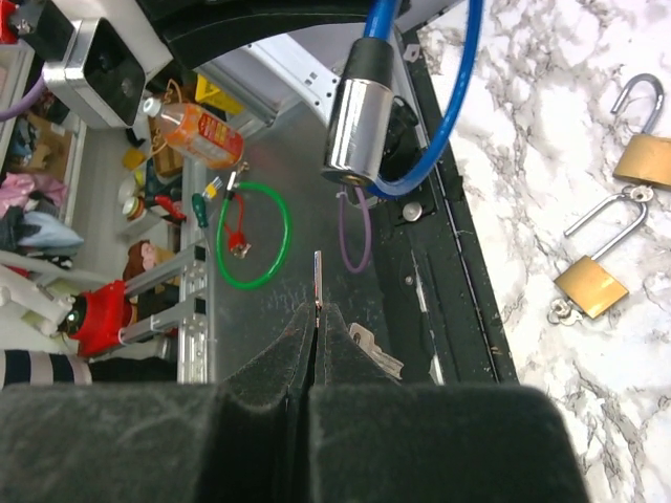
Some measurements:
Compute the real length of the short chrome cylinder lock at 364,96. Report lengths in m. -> 0.061 m
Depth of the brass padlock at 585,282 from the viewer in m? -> 0.439 m
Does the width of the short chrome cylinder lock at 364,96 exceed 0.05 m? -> No
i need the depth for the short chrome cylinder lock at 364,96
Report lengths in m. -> 0.165 m
